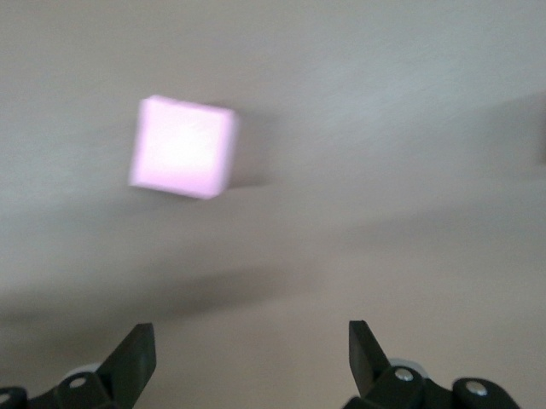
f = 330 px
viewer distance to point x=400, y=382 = 0.101 metres
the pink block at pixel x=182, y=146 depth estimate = 0.235 metres
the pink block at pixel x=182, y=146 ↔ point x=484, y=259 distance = 0.290 metres
